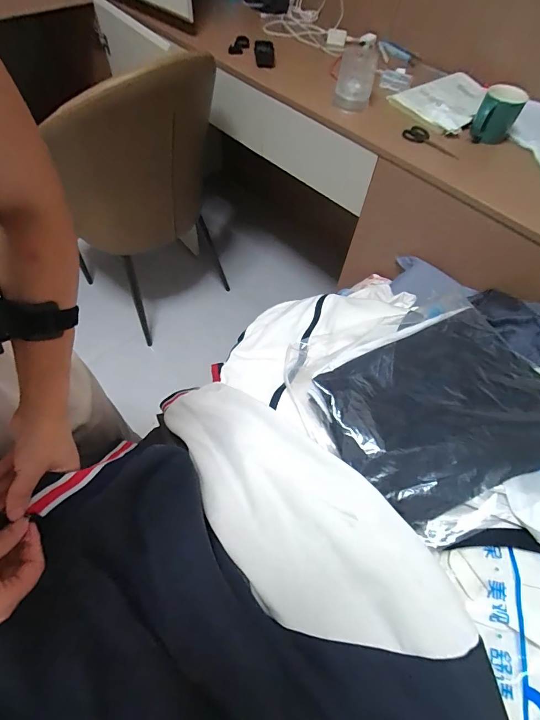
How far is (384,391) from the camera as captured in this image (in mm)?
491

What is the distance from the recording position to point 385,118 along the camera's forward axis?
0.841 metres

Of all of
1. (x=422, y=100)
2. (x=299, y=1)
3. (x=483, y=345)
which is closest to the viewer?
(x=483, y=345)

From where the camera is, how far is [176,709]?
0.374 meters

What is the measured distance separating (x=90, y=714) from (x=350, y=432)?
1.316 ft

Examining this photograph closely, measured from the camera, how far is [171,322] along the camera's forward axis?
1479mm

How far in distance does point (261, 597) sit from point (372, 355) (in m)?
0.334

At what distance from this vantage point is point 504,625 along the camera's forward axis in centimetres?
37.0

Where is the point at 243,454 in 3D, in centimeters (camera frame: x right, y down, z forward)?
(-3.8, 13.5, 50.6)

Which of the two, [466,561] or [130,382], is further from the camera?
[130,382]

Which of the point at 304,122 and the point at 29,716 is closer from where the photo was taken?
the point at 29,716

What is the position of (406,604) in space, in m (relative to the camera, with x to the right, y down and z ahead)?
(0.143, 0.255, 0.370)

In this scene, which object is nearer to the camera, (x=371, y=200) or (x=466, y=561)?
(x=466, y=561)

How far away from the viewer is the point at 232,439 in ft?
1.747

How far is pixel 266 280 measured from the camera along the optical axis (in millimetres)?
1787

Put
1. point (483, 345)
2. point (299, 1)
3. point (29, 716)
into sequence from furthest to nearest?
1. point (299, 1)
2. point (483, 345)
3. point (29, 716)

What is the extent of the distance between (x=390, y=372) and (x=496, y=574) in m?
0.259

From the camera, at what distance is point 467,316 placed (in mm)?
568

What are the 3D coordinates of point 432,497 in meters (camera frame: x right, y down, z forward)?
(0.194, 0.163, 0.421)

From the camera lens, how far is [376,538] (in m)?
0.398

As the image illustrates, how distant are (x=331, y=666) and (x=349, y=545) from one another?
0.112 m

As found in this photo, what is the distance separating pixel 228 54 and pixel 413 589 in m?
1.311

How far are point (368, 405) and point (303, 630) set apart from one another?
0.867ft
